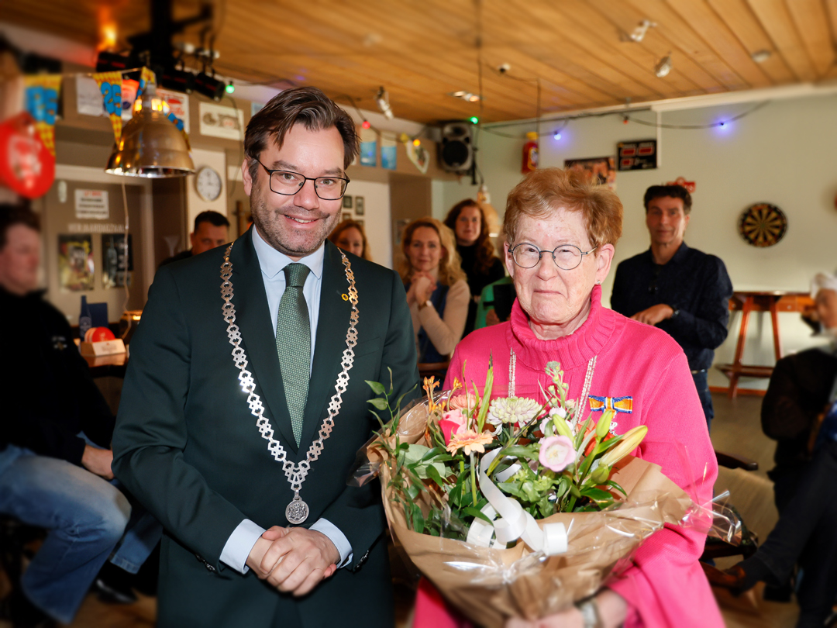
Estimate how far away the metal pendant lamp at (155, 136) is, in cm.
198.6
